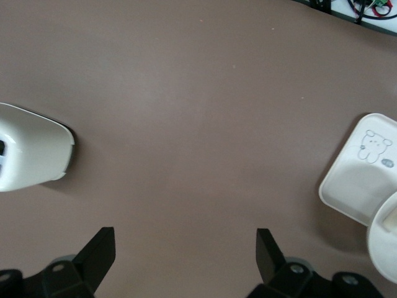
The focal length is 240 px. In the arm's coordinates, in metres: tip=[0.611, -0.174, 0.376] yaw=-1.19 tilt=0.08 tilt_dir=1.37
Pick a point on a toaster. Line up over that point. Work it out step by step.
Toaster: at (31, 152)
Going straight down, the gripper lands at: (207, 171)
Error right in the image: about -0.312 m
Error up in the image: about 0.056 m
Image right, in the arm's axes = (cos(yaw), sin(yaw)) = (cos(-1.19), sin(-1.19)) = (0.372, -0.928)
Image up, in the arm's axes = (-sin(yaw), cos(yaw)) = (0.928, 0.372)
Move = error right * image right + error up * image up = -0.312 * (0.372, -0.928) + 0.056 * (0.928, 0.372) = (-0.064, 0.310) m
Goal = tip + move = (0.611, -0.174) + (-0.064, 0.310) = (0.547, 0.136) m
Distance to move = sqrt((-0.064)^2 + 0.310^2) = 0.317 m
Already lined up (within 0.02 m)? 0.317 >= 0.02, so no
